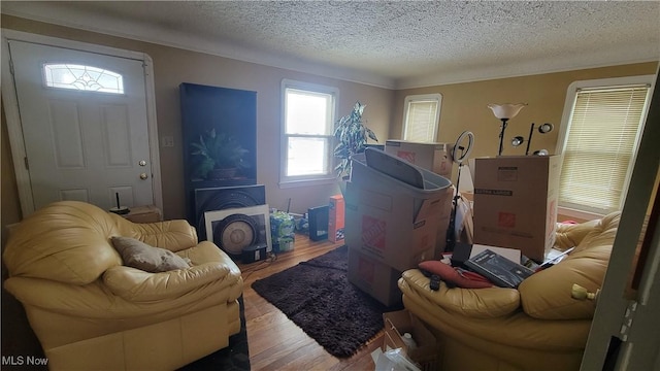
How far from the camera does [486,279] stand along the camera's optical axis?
57.2 inches

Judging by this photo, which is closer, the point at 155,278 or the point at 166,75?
the point at 155,278

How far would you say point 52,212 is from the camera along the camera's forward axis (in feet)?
4.64

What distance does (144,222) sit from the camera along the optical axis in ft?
8.26

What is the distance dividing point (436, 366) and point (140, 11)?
348cm

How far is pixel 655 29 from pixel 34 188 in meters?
5.58

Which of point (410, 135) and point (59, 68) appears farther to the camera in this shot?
point (410, 135)

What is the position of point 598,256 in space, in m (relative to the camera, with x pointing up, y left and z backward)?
(-0.32, -1.23, -1.21)

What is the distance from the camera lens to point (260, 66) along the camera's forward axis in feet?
11.2

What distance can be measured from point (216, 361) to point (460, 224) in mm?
2202

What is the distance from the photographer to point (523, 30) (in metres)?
2.40

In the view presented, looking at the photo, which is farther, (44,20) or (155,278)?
(44,20)

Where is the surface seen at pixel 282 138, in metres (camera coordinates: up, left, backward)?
(0.67, 0.69, -3.77)

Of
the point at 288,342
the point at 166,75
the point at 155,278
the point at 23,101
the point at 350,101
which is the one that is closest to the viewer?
the point at 155,278

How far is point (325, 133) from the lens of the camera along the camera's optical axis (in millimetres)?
4246

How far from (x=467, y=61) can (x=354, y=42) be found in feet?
5.32

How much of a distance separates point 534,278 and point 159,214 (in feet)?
9.79

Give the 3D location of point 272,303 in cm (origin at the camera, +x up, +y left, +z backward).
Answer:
(-99, 48, -221)

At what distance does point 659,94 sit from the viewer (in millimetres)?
526

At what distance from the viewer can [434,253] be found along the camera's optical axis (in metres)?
2.20

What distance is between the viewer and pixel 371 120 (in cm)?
474

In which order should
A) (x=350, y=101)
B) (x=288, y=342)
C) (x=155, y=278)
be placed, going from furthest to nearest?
(x=350, y=101), (x=288, y=342), (x=155, y=278)

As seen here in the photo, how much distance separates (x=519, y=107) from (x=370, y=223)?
2286 millimetres
